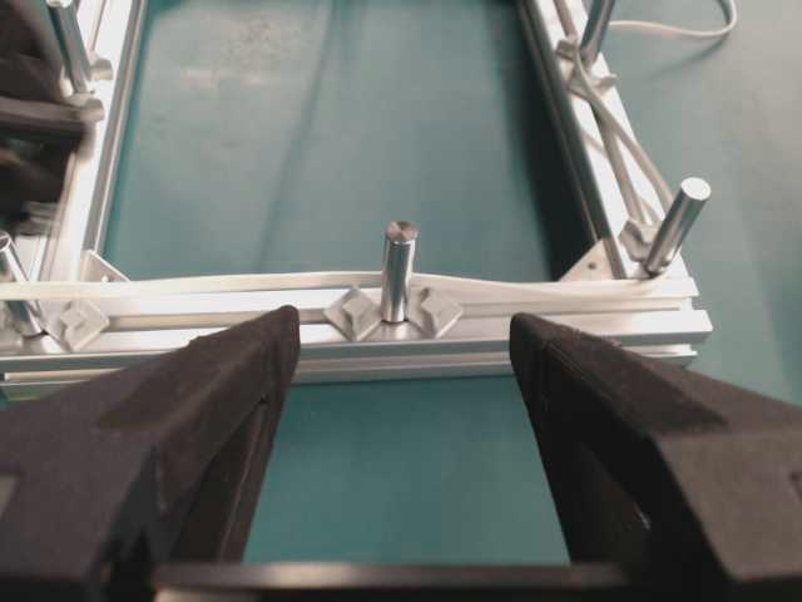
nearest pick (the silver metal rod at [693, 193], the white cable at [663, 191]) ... the silver metal rod
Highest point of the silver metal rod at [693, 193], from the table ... 8.0 cm
